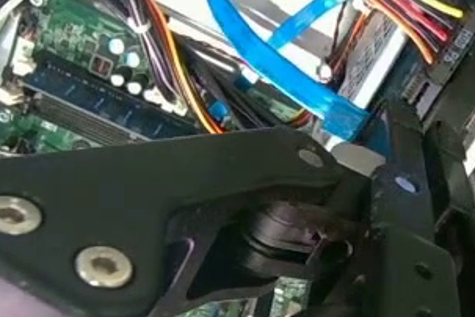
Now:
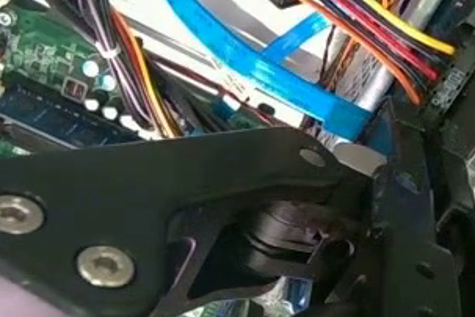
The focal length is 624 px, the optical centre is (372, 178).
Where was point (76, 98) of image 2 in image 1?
[102, 74]
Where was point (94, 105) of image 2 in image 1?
[120, 81]
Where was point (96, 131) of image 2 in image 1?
[121, 104]
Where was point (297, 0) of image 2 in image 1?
out of view
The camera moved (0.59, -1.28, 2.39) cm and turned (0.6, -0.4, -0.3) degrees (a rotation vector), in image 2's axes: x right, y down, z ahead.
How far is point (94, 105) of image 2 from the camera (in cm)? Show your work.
In image 1: (120, 81)
Lens distortion: small
Corrected for the turn = (120, 81) rotated by (-0.6, 0.4, 0.3) degrees = (126, 87)
Parallax in x = 126 − 94 = 32 px
Pixels from centre = 126 − 372 = -246 px
Depth = (focal length × move right − pixels from centre × move ahead) ÷ parallax = (624 × 0.59 − (-246) × 2.39) ÷ 32 = (368.16 − (-587.94)) ÷ 32 = 956.1 ÷ 32 = 29.9 cm
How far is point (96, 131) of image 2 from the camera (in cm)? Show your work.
In image 1: (121, 104)
Lens distortion: small
Corrected for the turn = (121, 104) rotated by (-0.6, 0.4, 0.3) degrees = (127, 110)
Parallax in x = 127 − 96 = 31 px
Pixels from centre = 127 − 372 = -245 px
Depth = (focal length × move right − pixels from centre × move ahead) ÷ parallax = (624 × 0.59 − (-245) × 2.39) ÷ 31 = (368.16 − (-585.55)) ÷ 31 = 953.71 ÷ 31 = 30.8 cm
